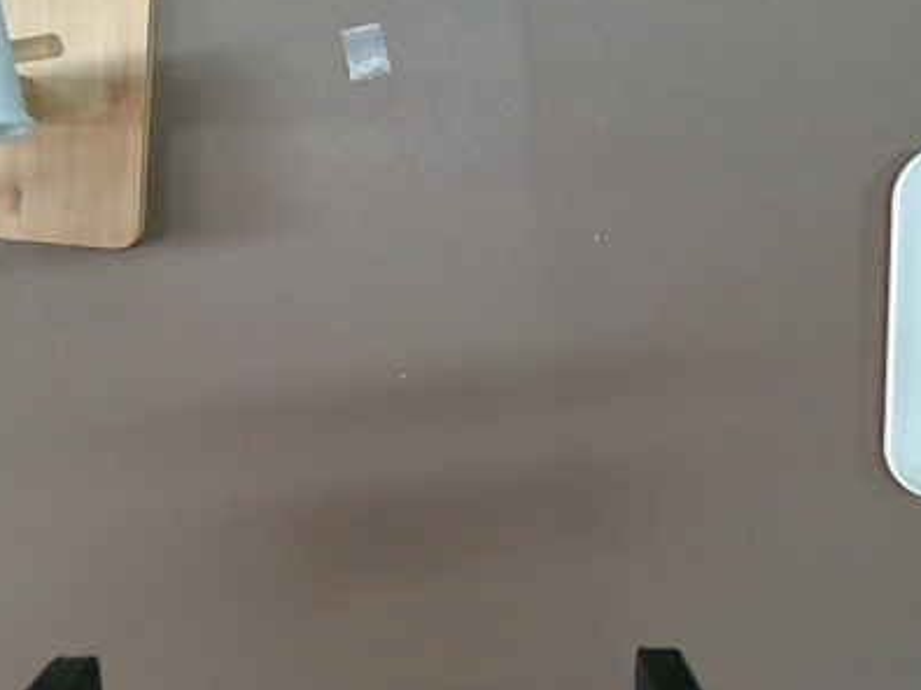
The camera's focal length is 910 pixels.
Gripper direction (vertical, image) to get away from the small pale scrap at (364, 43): down.
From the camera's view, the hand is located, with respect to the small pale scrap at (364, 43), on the right.
